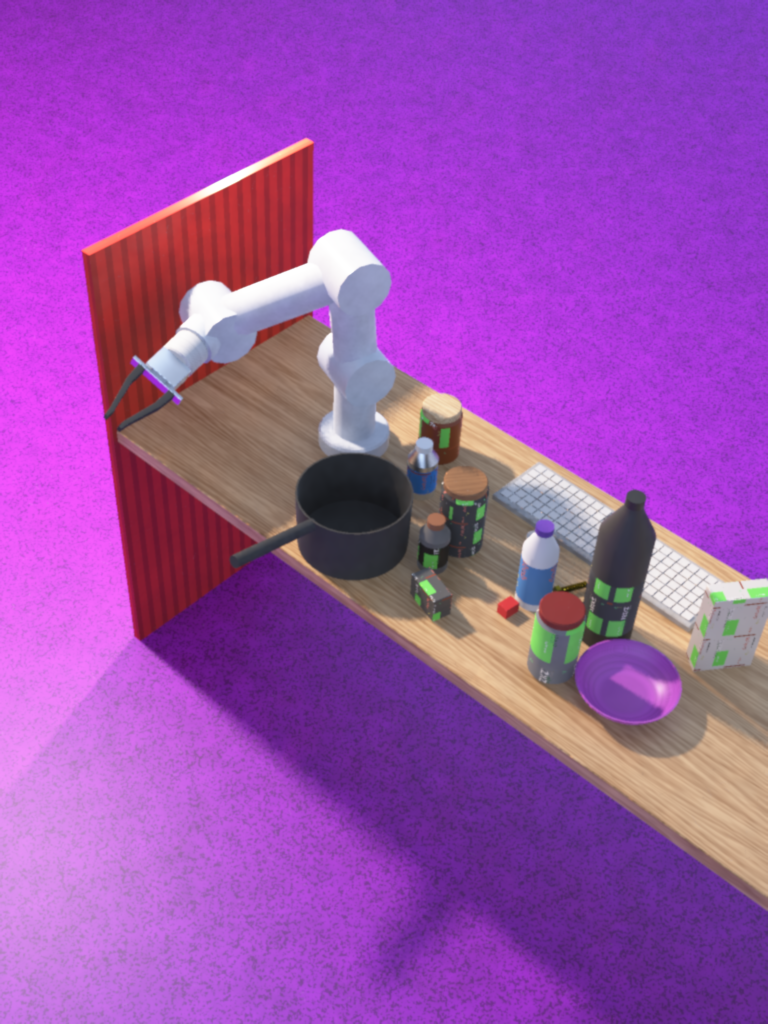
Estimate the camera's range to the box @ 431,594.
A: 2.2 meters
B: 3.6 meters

A

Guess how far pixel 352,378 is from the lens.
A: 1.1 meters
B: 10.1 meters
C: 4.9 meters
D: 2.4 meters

D

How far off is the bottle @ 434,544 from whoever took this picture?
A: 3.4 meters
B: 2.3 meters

B

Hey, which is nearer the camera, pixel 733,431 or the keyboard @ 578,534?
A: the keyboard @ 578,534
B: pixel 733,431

A

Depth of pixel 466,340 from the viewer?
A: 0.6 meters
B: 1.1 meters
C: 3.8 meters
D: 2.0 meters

C

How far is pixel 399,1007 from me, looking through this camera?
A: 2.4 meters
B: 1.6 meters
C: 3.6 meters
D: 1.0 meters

A

